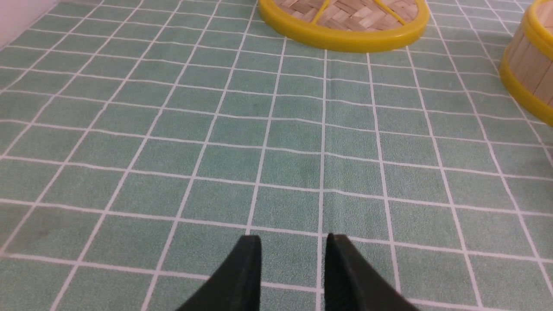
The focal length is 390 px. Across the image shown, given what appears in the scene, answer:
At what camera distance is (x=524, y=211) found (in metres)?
0.287

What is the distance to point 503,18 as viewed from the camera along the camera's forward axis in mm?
537

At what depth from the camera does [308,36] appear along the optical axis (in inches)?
17.33

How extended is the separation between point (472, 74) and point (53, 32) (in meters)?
0.460

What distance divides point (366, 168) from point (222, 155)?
0.377 feet

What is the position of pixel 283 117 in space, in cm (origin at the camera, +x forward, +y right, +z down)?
(35.0, 0.4, -3.9)

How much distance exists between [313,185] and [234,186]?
58 mm

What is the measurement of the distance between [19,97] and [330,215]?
29.1 cm

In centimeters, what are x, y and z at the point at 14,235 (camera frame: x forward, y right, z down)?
(24.6, -16.6, 4.7)

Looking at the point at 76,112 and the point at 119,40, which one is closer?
the point at 76,112

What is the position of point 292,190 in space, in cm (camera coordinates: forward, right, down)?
(28.8, 1.0, 2.2)

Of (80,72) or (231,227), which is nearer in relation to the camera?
(231,227)

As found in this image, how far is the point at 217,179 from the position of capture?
29.1 centimetres

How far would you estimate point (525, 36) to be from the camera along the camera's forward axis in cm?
38.5

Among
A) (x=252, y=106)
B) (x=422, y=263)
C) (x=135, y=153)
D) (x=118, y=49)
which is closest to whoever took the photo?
(x=422, y=263)

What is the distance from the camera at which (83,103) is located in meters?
0.345

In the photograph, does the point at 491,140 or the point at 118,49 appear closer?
the point at 491,140

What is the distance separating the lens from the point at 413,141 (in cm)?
33.8

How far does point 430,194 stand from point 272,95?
0.169m

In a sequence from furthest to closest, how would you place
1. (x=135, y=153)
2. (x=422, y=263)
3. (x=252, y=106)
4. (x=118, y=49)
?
1. (x=118, y=49)
2. (x=252, y=106)
3. (x=135, y=153)
4. (x=422, y=263)

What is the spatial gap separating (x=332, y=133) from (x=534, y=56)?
212 millimetres

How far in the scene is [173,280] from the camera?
9.09 inches

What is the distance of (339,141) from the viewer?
0.331 metres
